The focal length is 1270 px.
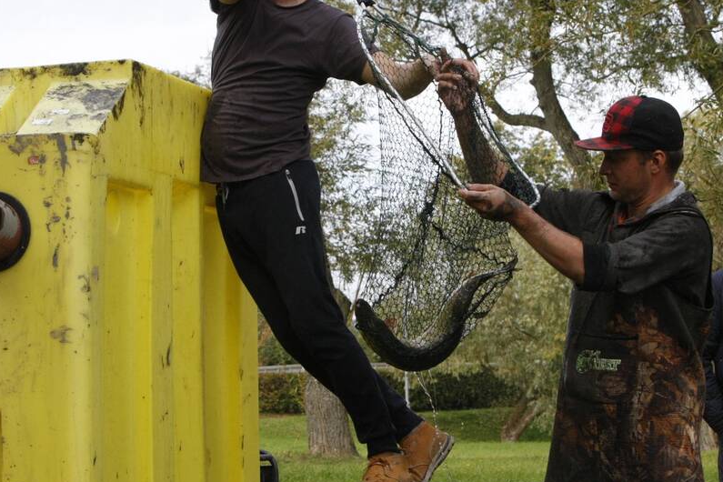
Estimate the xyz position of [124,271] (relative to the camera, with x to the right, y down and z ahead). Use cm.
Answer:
(-66, 8, 355)

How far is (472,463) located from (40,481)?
47.4ft

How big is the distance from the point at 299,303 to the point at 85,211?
888 millimetres

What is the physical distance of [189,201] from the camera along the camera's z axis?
3936mm

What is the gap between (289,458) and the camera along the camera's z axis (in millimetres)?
19814

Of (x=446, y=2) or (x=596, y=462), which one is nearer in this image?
(x=596, y=462)

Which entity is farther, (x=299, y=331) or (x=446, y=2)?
(x=446, y=2)

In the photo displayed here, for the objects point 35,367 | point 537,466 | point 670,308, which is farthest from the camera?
point 537,466

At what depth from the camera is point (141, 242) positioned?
362 centimetres

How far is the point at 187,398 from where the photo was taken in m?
3.82

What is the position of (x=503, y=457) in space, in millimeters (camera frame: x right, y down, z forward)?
(2206, 3370, 19864)

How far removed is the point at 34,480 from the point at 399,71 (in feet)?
6.11

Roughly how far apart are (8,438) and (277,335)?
3.67 feet

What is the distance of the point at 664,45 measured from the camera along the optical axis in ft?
41.3

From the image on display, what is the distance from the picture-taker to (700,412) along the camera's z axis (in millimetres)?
3949

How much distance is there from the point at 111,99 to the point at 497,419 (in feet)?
128

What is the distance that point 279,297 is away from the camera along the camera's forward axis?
4042mm

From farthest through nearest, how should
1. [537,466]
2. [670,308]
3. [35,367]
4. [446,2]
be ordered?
[446,2], [537,466], [670,308], [35,367]

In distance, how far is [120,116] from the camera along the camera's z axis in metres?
3.46

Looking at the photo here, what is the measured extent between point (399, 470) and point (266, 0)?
159 cm

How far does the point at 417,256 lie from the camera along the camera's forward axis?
4496 mm

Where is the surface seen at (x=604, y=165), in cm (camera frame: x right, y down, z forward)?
(77, -24, 401)
